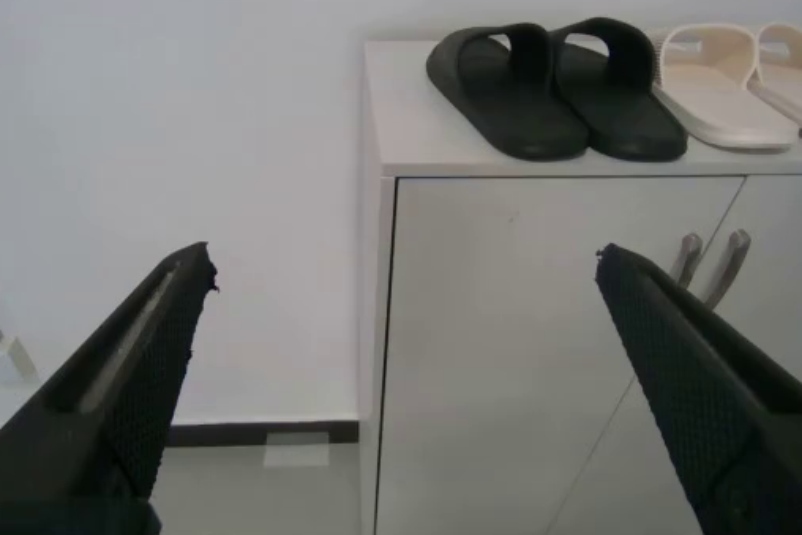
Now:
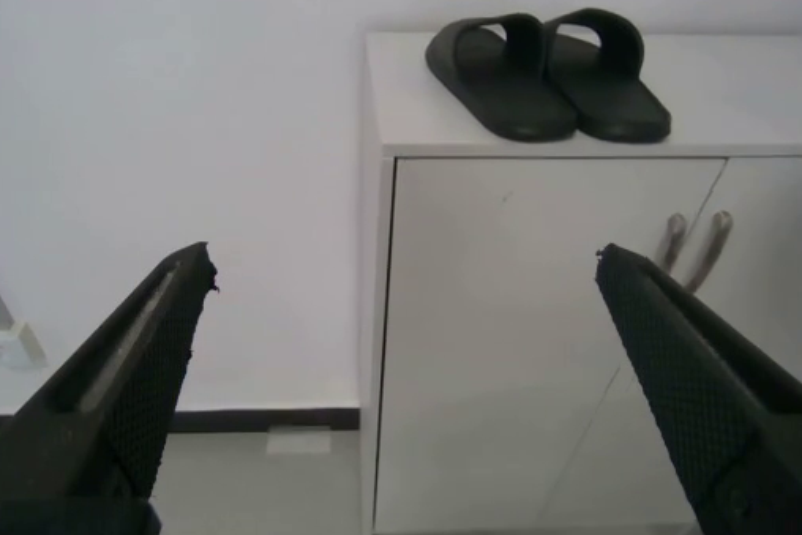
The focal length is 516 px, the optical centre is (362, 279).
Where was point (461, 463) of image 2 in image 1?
[464, 483]
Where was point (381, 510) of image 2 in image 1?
[382, 522]
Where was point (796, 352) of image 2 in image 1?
out of view
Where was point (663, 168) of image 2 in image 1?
[678, 186]
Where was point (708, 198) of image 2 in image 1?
[724, 217]
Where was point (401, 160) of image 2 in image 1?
[403, 179]
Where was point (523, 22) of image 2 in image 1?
[529, 33]
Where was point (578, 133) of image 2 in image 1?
[589, 151]
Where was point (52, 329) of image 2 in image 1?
[43, 343]
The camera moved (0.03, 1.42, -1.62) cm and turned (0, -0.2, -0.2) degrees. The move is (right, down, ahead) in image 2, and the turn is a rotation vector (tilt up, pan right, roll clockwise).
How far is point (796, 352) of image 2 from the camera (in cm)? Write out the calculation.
Match in image 1: out of view, so can't triangulate
Estimated depth: about 42.3 cm
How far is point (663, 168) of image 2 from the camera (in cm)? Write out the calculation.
Match in image 1: (678, 186)
Lens distortion: small
Without the rotation = (678, 186) rotated by (0, 0.2, 0.2) degrees = (681, 187)
Disparity in y = 187 - 168 = 19 px
Pixels from centre = 187 - 279 = -92 px
Depth = (focal length * move down - pixels from centre * move ahead) / disparity = (516 * 1.42 - (-92) * (-1.62)) / 19 = (732.72 - 149.04) / 19 = 583.68 / 19 = 30.7 cm
